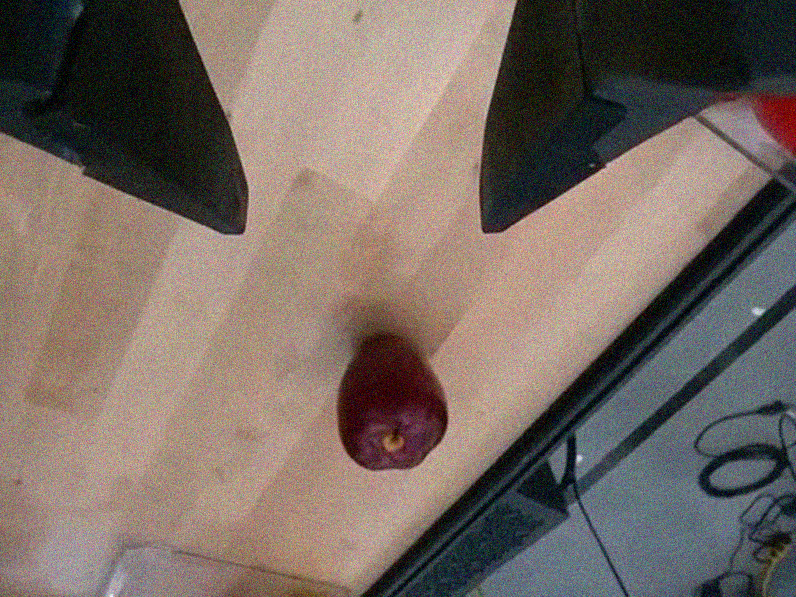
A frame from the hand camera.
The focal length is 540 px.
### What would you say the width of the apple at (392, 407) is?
Around 0.067 m

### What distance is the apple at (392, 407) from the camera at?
Around 0.314 m

